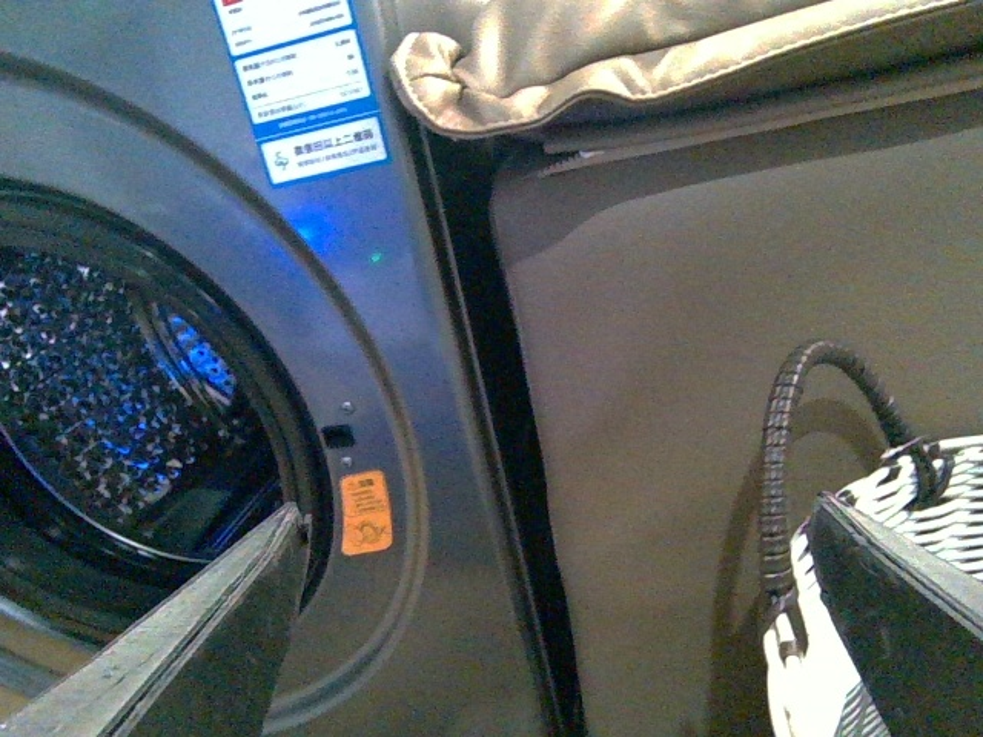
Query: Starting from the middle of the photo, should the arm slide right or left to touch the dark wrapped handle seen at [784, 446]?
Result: Right
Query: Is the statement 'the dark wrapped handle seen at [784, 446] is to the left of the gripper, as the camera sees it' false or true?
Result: False
